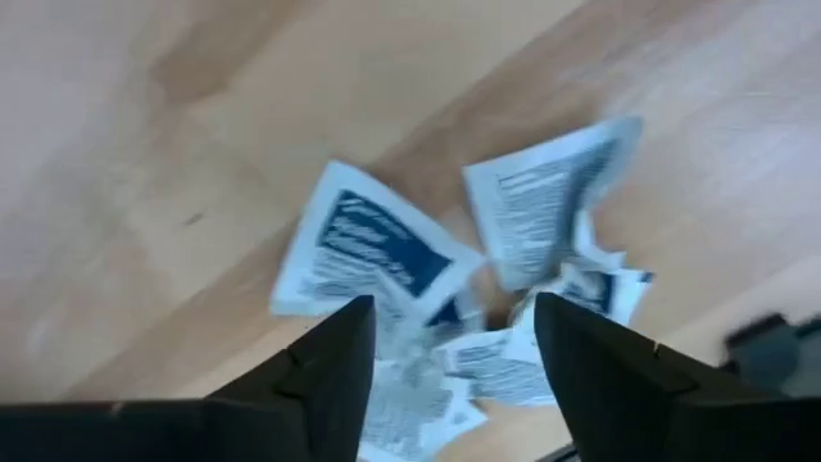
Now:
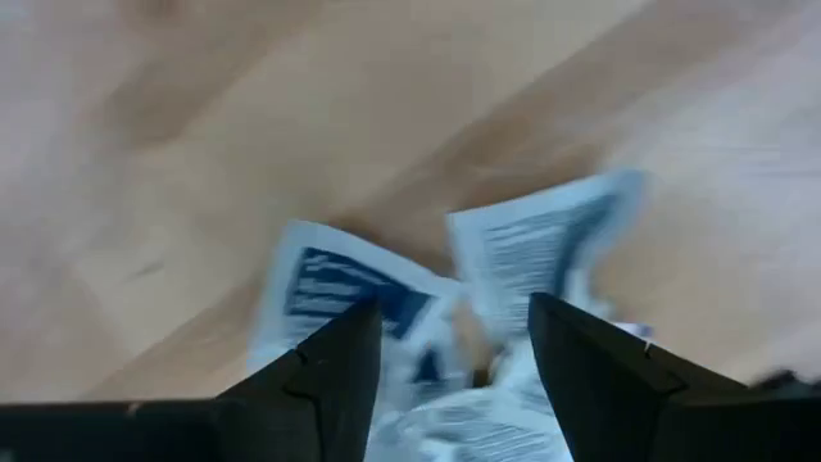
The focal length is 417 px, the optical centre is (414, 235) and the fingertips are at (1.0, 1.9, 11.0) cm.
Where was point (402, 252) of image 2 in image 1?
[424, 208]
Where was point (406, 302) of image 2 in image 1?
[426, 259]
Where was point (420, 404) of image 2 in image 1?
[439, 345]
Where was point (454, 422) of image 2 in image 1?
[470, 362]
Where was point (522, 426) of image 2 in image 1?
[534, 362]
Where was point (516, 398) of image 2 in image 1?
[529, 338]
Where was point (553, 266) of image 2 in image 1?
[560, 211]
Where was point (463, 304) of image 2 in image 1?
[480, 251]
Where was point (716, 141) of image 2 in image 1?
[709, 87]
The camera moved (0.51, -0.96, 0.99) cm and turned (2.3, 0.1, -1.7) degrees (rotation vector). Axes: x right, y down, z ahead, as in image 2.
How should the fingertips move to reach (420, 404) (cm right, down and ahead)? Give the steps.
Match in image 1: (439, 345)
Lens distortion: small
With the camera's turn undone = (439, 345) rotated by (-2.3, -0.1, 1.7) degrees = (435, 364)
Parallax in y = 364 − 404 = -40 px
Pixels from centre = 364 − 235 = 129 px
Depth = (focal length × move down − pixels from centre × move ahead) ÷ parallax = (417 × (-0.96) − 129 × 0.99) ÷ (-40) = (-400.32 − 127.71) ÷ (-40) = -528.03 ÷ (-40) = 13.2 cm
Right of the camera = (x − centre x) × depth ÷ focal length = (420 − 414) × 13.2 ÷ 417 = 0.2 cm
Down from the camera = (y − centre y) × depth ÷ focal length = (404 − 235) × 13.2 ÷ 417 = 5.3 cm
Offset = (right, down, depth) − fingertips = (0.2, 5.3, 13.2) − (1.0, 1.9, 11.0) = (-0.8, 3.4, 2.2) cm
Between the fingers? no
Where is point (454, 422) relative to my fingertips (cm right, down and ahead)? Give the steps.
Match in image 1: (470, 362)
Lens distortion: small
With the camera's turn undone = (470, 362) rotated by (-2.3, -0.1, 1.7) degrees = (466, 382)
Parallax in y = 382 − 422 = -40 px
Pixels from centre = 382 − 235 = 147 px
Depth = (focal length × move down − pixels from centre × move ahead) ÷ parallax = (417 × (-0.96) − 147 × 0.99) ÷ (-40) = (-400.32 − 145.53) ÷ (-40) = -545.85 ÷ (-40) = 13.6 cm
Right of the camera = (x − centre x) × depth ÷ focal length = (454 − 414) × 13.6 ÷ 417 = 1.3 cm
Down from the camera = (y − centre y) × depth ÷ focal length = (422 − 235) × 13.6 ÷ 417 = 6.1 cm
Offset = (right, down, depth) − fingertips = (1.3, 6.1, 13.6) − (1.0, 1.9, 11.0) = (0.3, 4.2, 2.6) cm
Between the fingers? no
